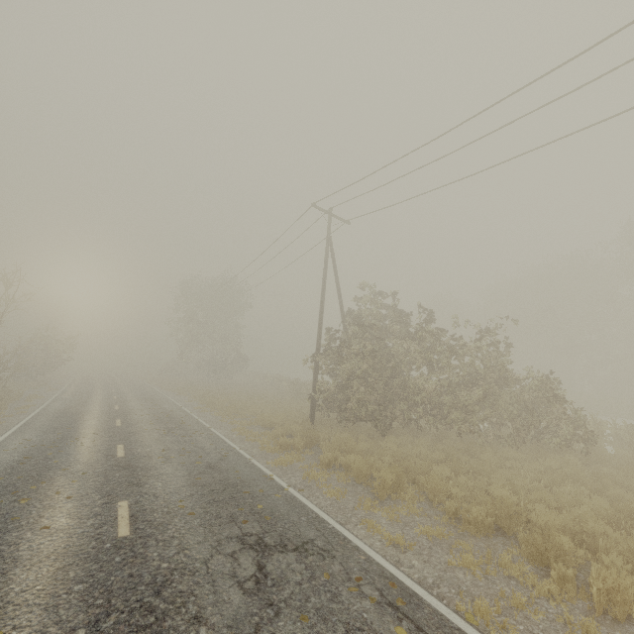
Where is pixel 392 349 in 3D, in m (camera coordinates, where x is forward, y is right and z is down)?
(15.55, 3.72, 1.58)

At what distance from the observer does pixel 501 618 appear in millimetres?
4316

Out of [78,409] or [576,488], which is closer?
[576,488]

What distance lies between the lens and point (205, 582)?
4.37m

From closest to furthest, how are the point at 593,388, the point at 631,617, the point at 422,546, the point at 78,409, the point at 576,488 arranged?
the point at 631,617 → the point at 422,546 → the point at 576,488 → the point at 78,409 → the point at 593,388

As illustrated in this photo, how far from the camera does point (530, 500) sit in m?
7.86

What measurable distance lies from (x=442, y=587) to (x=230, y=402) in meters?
21.0

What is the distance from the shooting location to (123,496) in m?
6.89

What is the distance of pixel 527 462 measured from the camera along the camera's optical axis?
11.1 meters

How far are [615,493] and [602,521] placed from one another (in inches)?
121

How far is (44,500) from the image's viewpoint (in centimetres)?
660

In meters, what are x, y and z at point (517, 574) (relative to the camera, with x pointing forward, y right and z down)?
(5.15, 3.26, 4.18)

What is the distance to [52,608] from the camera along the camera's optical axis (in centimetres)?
382

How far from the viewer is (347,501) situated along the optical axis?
7.79 meters

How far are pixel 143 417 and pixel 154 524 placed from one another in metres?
11.6

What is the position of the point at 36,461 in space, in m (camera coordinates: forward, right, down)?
(9.04, -8.01, 4.11)

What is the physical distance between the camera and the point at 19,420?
15125 mm

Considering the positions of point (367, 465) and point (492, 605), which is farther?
point (367, 465)

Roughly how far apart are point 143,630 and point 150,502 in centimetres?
351

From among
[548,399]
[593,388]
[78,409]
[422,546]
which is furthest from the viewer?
[593,388]

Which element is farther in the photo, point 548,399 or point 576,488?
point 548,399
